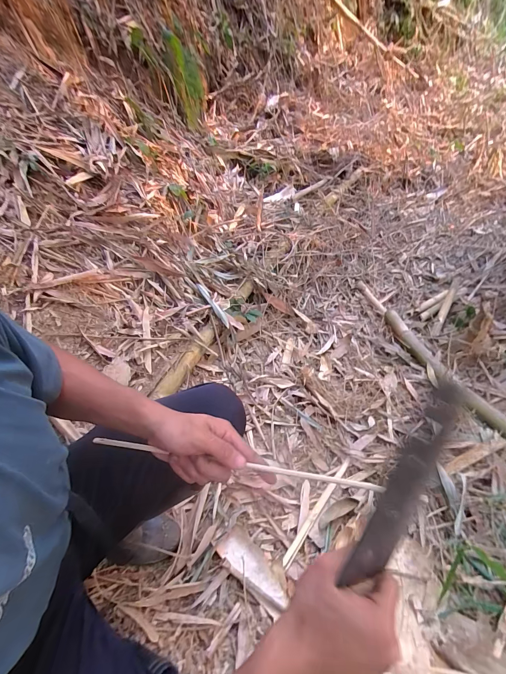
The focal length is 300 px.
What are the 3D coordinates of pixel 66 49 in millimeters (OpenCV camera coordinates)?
(-989, -1525, 1597)

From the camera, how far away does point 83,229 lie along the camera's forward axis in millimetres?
1078

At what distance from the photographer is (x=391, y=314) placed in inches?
56.99

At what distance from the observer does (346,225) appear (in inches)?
78.22

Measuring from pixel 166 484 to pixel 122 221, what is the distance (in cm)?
101.4

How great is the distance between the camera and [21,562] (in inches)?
9.07

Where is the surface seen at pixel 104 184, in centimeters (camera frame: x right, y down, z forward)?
(-61.4, -63.1, 124.5)

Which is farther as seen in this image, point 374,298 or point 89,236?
point 374,298

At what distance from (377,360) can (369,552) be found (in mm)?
1142

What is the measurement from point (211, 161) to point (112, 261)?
4.240 feet

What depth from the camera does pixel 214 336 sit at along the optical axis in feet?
3.83

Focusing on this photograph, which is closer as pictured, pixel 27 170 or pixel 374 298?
pixel 27 170

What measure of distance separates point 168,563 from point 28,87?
1.90 m

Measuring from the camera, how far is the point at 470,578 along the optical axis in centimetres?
74.4

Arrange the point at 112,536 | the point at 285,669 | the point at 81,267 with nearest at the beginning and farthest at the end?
1. the point at 285,669
2. the point at 112,536
3. the point at 81,267

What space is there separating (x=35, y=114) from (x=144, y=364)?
3.925 ft

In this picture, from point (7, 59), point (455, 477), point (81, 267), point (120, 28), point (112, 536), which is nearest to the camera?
point (112, 536)

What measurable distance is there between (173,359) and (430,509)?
892mm

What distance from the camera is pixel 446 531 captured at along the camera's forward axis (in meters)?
0.84

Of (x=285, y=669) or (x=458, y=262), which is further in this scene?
(x=458, y=262)

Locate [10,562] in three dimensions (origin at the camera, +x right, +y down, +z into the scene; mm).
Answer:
(-177, 165, 219)

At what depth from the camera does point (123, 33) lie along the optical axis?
5.433 feet

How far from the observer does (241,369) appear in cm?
117.5
